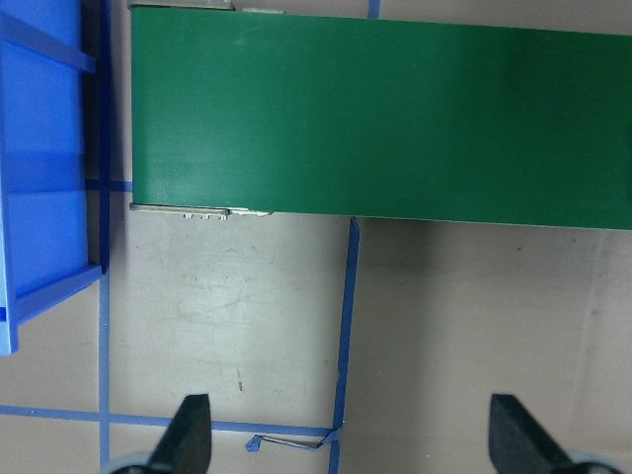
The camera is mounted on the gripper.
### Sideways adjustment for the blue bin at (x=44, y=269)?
0.232 m left

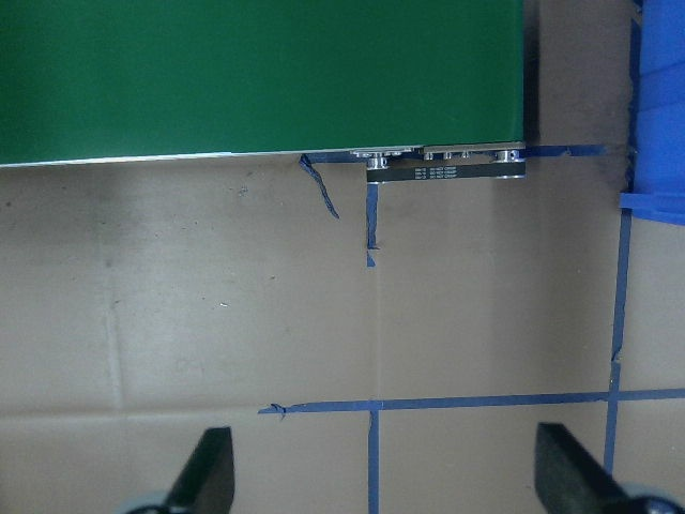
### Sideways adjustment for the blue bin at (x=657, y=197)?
0.244 m right

